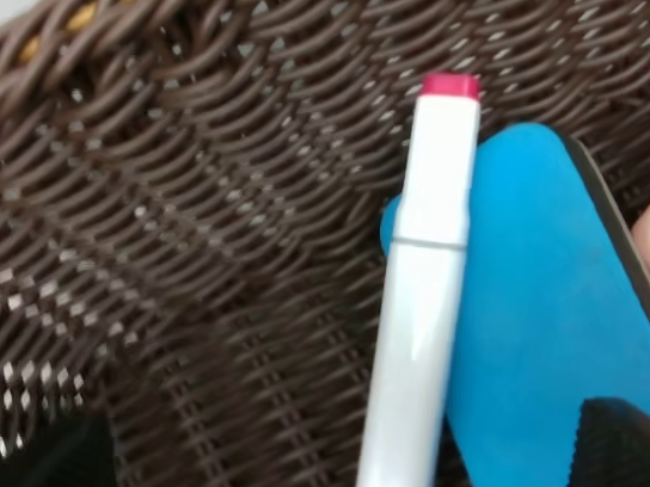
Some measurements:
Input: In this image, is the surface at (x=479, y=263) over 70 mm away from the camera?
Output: Yes
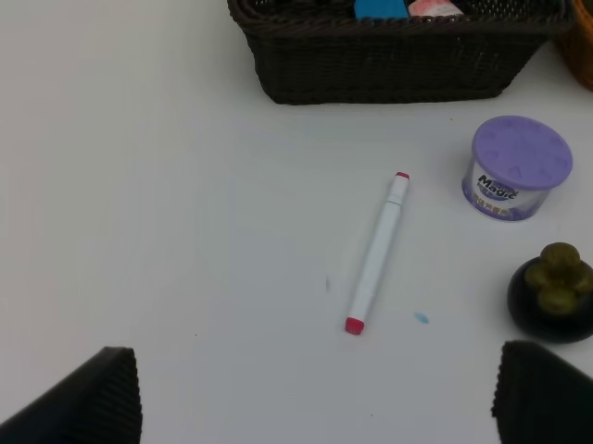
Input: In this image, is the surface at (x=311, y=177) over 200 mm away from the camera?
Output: Yes
